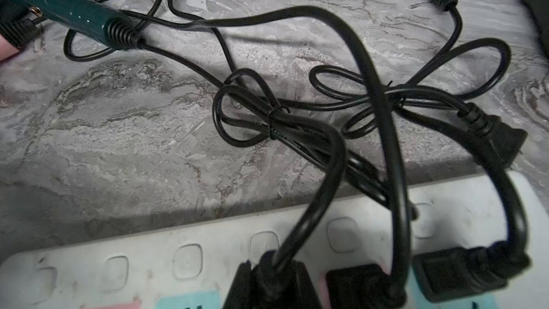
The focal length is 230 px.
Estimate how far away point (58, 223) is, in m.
0.170
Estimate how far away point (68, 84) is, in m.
0.227
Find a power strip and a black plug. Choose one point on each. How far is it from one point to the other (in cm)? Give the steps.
Power strip: at (132, 293), depth ≈ 12.1 cm
Black plug: at (504, 137), depth ≈ 14.6 cm
Offset in the image plane ≈ 23.1 cm
Depth offset = 14.6 - 12.1 = 2.5 cm
Straight-line distance = sqrt(offset in the image plane^2 + depth offset^2) = sqrt(23.1^2 + 2.5^2) = 23.2 cm
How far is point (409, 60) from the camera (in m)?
0.200
